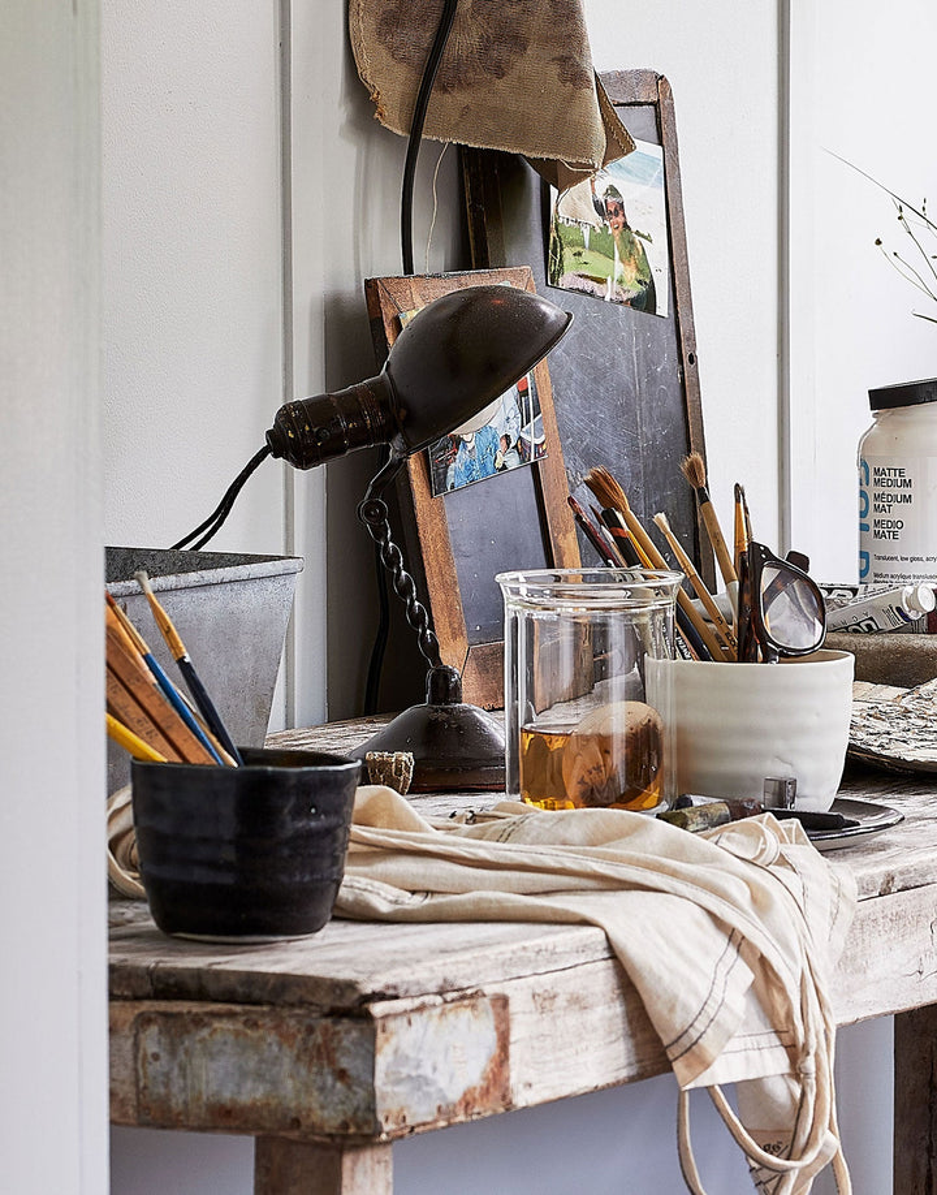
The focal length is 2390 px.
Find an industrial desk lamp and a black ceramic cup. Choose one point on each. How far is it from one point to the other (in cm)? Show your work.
Industrial desk lamp: at (411, 422), depth ≈ 162.6 cm
Black ceramic cup: at (244, 844), depth ≈ 112.8 cm
Gap in the image plane ≈ 24.5 cm
Depth gap = 162.6 - 112.8 = 49.8 cm
Total distance = sqrt(gap in the image plane^2 + depth gap^2) = sqrt(24.5^2 + 49.8^2) = 55.5 cm
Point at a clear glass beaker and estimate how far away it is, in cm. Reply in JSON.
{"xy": [590, 686], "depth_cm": 144.2}
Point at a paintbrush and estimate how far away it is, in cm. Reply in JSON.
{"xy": [186, 668], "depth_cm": 117.1}
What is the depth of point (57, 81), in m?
1.021
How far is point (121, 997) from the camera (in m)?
1.132
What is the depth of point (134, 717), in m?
1.178
